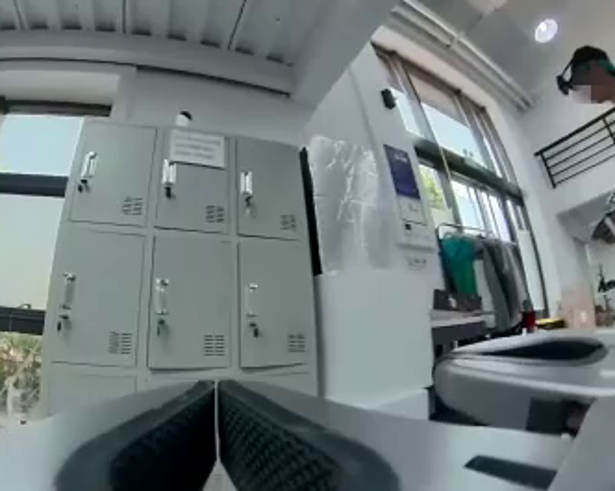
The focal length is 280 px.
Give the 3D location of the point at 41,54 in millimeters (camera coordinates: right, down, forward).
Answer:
(-1526, -1248, 1003)

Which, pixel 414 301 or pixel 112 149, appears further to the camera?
pixel 414 301

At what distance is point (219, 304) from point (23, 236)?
4.522 ft

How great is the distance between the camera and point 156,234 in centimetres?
79.5

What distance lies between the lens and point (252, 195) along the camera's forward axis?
1.024m

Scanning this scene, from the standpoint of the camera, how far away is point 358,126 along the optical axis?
7.274ft

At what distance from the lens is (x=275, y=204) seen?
106.4cm

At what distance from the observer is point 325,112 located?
2.084 metres

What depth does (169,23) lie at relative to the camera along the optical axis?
4.387 ft

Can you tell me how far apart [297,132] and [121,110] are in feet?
3.741

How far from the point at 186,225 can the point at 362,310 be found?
0.705 m

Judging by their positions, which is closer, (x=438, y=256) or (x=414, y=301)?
(x=414, y=301)

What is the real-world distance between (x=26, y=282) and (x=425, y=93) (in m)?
4.877

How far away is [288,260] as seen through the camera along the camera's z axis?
3.349 ft

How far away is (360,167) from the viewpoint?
1426mm

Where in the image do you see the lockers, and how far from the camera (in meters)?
[175,264], 0.801 meters

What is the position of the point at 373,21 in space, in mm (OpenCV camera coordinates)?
(449, -1235, 1392)

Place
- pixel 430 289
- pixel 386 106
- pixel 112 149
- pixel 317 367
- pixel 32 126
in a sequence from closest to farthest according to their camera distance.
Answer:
pixel 112 149
pixel 317 367
pixel 32 126
pixel 430 289
pixel 386 106
